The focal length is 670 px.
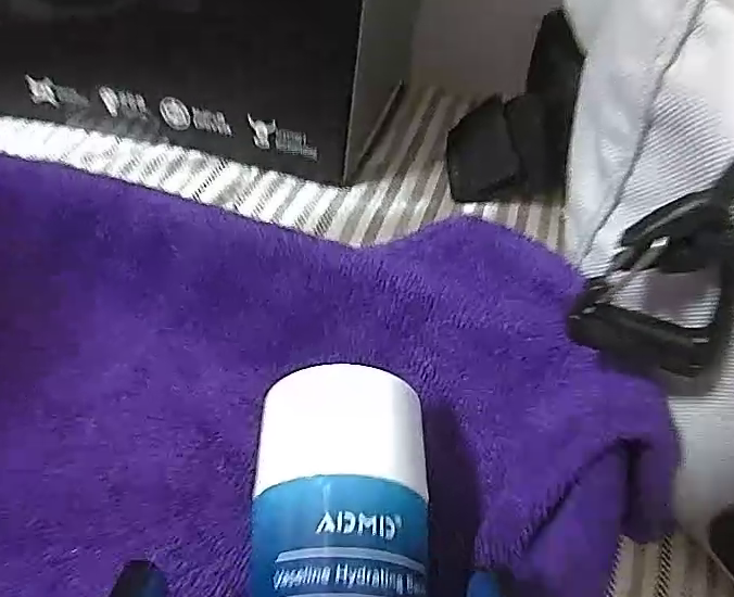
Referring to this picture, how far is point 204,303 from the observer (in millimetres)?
172

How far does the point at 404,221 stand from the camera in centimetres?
23.5

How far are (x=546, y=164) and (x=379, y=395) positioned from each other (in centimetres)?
14.1

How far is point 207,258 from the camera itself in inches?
6.63

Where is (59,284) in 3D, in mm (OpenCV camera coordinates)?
(-90, -6, 182)

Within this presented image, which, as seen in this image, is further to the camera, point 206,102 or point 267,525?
point 206,102

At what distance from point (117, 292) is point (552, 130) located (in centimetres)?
16.1

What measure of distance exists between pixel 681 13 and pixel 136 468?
0.510 feet

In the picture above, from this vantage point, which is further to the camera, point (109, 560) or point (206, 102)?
point (206, 102)

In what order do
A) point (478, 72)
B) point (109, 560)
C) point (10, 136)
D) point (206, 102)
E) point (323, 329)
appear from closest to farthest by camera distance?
point (109, 560) < point (323, 329) < point (206, 102) < point (10, 136) < point (478, 72)

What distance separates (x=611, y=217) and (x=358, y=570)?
9.1 centimetres

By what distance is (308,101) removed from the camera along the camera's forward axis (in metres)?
0.217

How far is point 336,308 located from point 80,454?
0.242 ft

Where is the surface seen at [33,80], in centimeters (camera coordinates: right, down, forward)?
(-13.2, -9.4, 23.8)

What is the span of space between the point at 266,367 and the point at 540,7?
0.636ft

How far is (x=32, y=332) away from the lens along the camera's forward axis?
0.574ft

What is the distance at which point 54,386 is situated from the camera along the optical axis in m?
0.164

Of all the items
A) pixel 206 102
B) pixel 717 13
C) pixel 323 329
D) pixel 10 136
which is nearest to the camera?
pixel 717 13

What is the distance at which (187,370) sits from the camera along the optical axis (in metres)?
0.171

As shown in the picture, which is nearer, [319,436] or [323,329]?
[319,436]

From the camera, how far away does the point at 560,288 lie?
0.151 m

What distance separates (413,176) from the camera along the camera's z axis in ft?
0.833

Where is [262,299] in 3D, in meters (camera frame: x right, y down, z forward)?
(-0.026, 0.000, 0.167)
